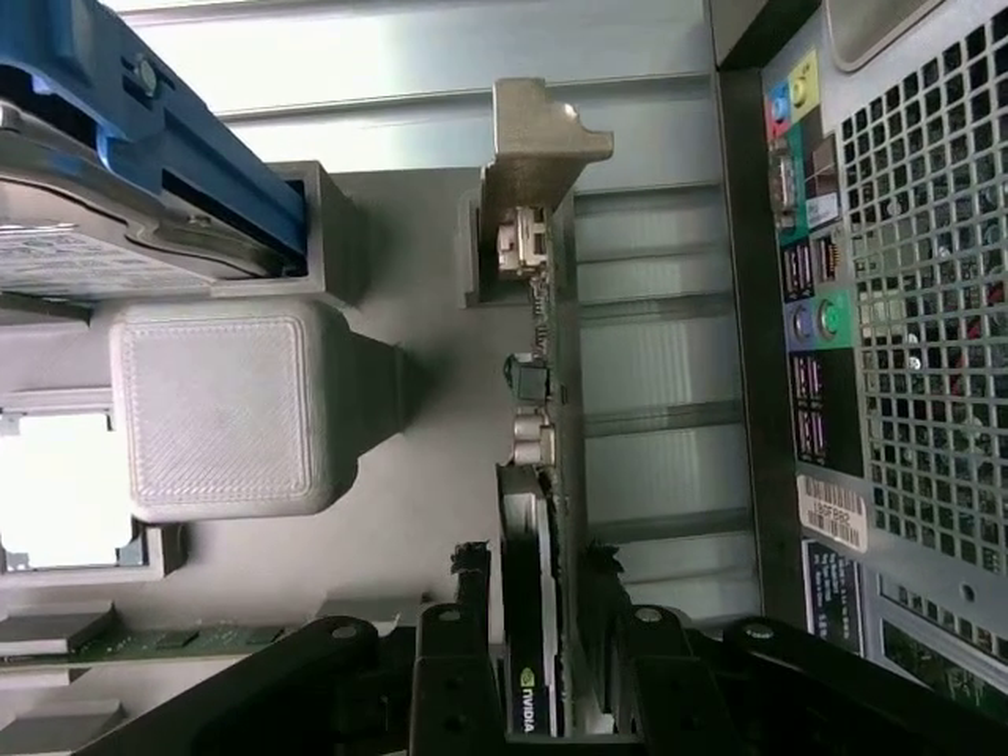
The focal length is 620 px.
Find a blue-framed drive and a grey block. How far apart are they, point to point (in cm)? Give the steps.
Blue-framed drive: pixel (142, 142), depth ~ 9.4 cm
Grey block: pixel (219, 410), depth ~ 7.9 cm
Gap across the image ~ 4.5 cm
Depth gap = 9.4 - 7.9 = 1.5 cm
Straight-line distance = sqrt(gap across the image**2 + depth gap**2) = sqrt(4.5**2 + 1.5**2) = 4.7 cm
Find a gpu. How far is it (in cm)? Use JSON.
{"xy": [536, 457], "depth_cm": 15.0}
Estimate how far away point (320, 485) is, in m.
0.080
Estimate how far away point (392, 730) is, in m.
0.099
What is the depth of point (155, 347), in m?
0.079
